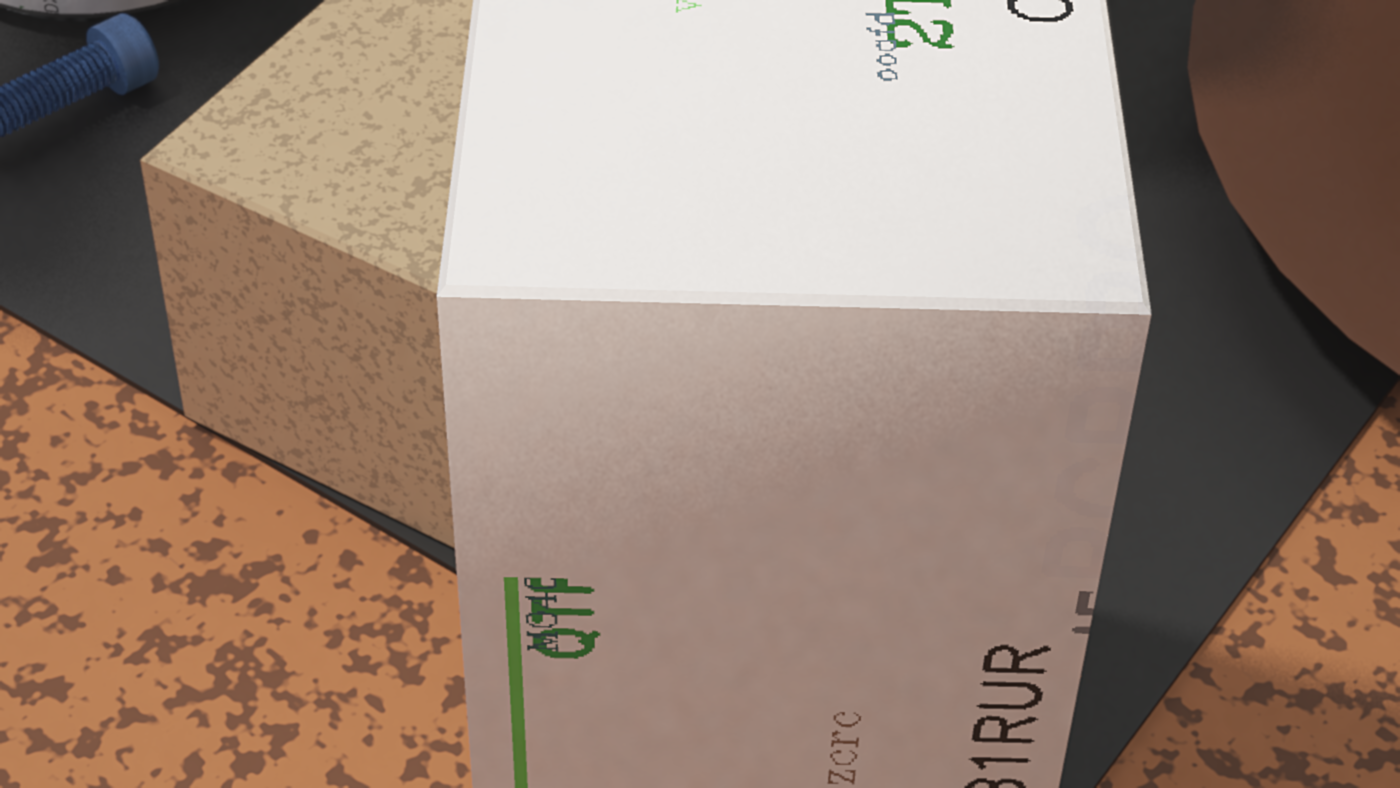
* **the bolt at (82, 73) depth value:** 45.0 cm
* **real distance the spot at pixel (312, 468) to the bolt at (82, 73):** 9.7 cm
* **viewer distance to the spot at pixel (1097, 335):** 25.0 cm
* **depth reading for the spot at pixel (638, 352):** 25.2 cm
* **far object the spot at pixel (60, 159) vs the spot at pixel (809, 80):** the spot at pixel (60, 159)
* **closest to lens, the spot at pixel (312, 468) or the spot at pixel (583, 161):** the spot at pixel (583, 161)
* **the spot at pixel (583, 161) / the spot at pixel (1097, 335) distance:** 5.3 cm
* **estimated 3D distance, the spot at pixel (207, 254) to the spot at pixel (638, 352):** 13.8 cm
